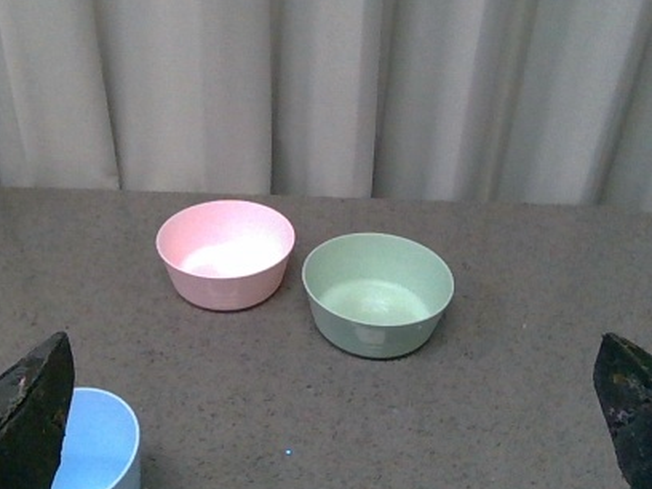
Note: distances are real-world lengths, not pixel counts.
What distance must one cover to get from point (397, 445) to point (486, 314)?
6.54 inches

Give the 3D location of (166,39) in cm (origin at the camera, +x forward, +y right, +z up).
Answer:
(60.7, -15.7, 20.3)

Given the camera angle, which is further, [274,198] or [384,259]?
[274,198]

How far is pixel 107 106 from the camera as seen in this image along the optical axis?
663mm

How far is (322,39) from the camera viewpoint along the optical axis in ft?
2.04

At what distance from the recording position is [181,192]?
71.1 centimetres

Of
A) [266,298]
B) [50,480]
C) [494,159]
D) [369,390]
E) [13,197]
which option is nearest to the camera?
[50,480]

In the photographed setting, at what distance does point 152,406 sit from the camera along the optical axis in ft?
1.48

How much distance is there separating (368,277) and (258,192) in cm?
20.8

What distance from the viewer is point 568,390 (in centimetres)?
48.7

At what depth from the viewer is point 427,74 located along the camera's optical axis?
67.2cm

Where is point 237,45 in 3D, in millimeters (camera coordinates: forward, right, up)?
(610, -87, 196)

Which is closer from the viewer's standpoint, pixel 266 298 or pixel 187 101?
pixel 266 298

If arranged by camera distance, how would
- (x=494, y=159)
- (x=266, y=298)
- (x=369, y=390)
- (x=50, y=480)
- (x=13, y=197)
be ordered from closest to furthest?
(x=50, y=480) → (x=369, y=390) → (x=266, y=298) → (x=13, y=197) → (x=494, y=159)

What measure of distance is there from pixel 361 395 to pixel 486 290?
0.18 m

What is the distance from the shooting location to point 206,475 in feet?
1.34

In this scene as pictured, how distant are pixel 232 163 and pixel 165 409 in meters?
0.32

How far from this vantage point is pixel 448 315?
55.1 cm

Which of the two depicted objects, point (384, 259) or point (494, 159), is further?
point (494, 159)

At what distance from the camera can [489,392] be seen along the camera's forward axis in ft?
1.58

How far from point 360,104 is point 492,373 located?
304mm

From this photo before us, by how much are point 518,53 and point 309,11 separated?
0.23m

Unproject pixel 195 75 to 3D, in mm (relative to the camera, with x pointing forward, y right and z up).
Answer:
(626, -132, 171)
